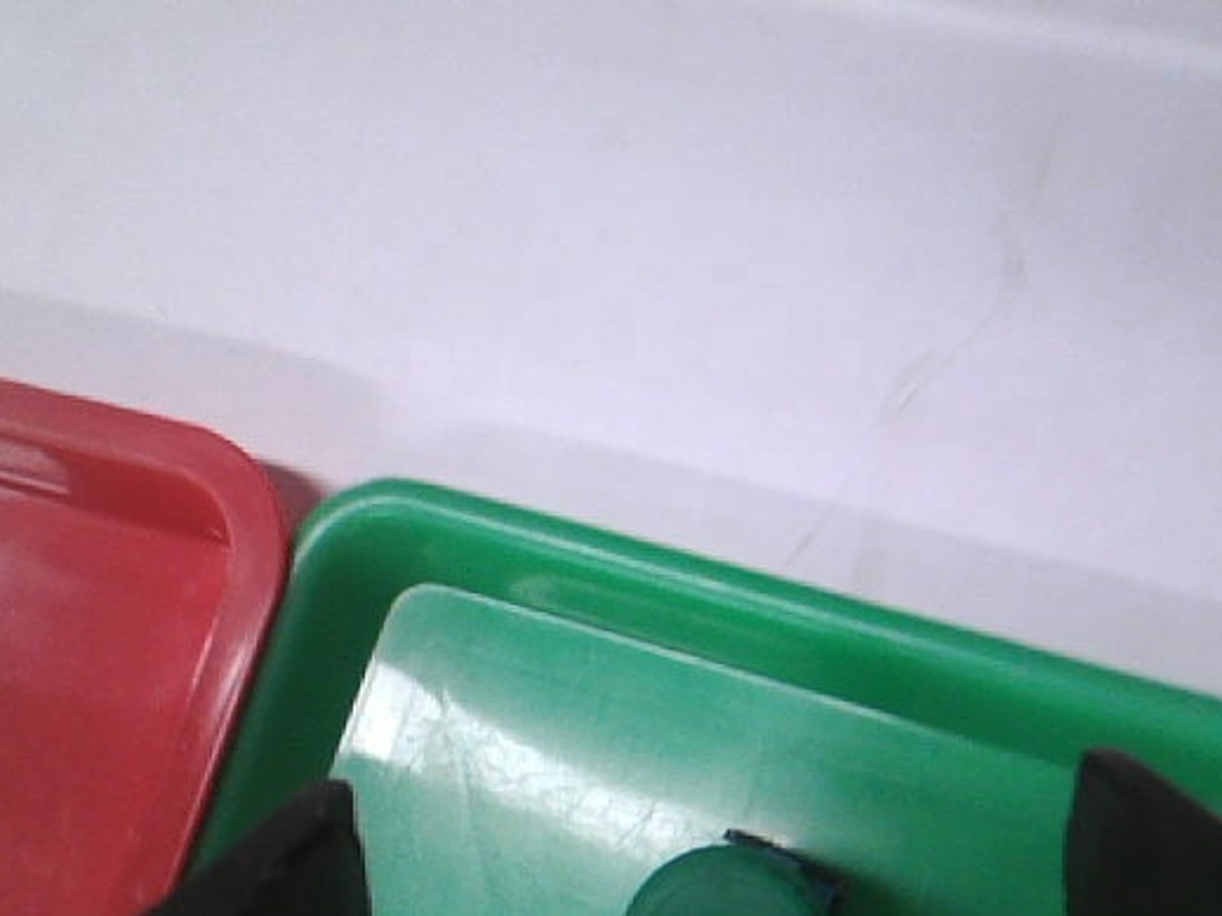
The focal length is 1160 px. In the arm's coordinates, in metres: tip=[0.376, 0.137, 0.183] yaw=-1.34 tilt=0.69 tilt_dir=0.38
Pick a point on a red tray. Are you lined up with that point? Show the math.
Red tray: at (123, 542)
Going straight down, the gripper lands at: (791, 881)
Error right in the picture ≈ -0.179 m
Error up in the picture ≈ 0.092 m
Picture right, in the arm's axes = (cos(yaw), sin(yaw)) = (cos(-1.34), sin(-1.34)) = (0.229, -0.973)
Picture up, in the arm's axes = (-sin(yaw), cos(yaw)) = (0.973, 0.229)
Move = error right * picture right + error up * picture up = -0.179 * (0.229, -0.973) + 0.092 * (0.973, 0.229) = (0.049, 0.195) m
Goal = tip + move = (0.376, 0.137) + (0.049, 0.195) = (0.425, 0.332) m
Distance to move = sqrt(0.049^2 + 0.195^2) = 0.201 m
Lined up (within 0.02 m)? 0.201 >= 0.02, so no
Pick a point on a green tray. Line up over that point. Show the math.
Green tray: at (552, 705)
Going straight down, the gripper lands at: (791, 881)
Error right in the picture ≈ -0.063 m
Error up in the picture ≈ 0.046 m
Picture right, in the arm's axes = (cos(yaw), sin(yaw)) = (cos(-1.34), sin(-1.34)) = (0.229, -0.973)
Picture up, in the arm's axes = (-sin(yaw), cos(yaw)) = (0.973, 0.229)
Move = error right * picture right + error up * picture up = -0.063 * (0.229, -0.973) + 0.046 * (0.973, 0.229) = (0.030, 0.072) m
Goal = tip + move = (0.376, 0.137) + (0.030, 0.072) = (0.406, 0.209) m
Distance to move = sqrt(0.030^2 + 0.072^2) = 0.078 m
Lined up already (within 0.02 m)? 0.078 >= 0.02, so no
